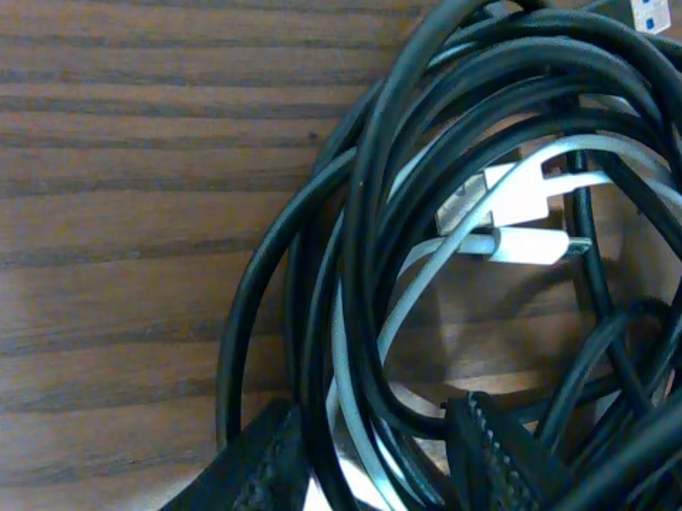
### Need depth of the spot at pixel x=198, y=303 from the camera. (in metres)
about 0.092 metres

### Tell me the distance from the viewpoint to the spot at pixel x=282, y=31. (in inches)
about 3.6 inches

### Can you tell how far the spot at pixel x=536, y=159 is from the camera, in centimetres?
about 9.4 centimetres

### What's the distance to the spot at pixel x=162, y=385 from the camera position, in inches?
about 3.6 inches

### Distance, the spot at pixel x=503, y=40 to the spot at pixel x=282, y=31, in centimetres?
about 4.4 centimetres

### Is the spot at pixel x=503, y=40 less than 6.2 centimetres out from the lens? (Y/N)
N

